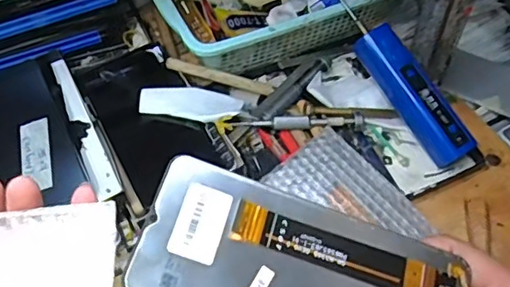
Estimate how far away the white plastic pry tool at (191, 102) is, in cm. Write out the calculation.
Edges: (139, 96), (242, 111)
Real span across the view ≈ 9.4 cm
Span in the image = √((242 - 139)² + (111 - 96)²) = 104 px
Focal length ≈ 550 px
Depth = focal length × real span / span in the image = 550 × 9.4 / 104 = 49.7 cm
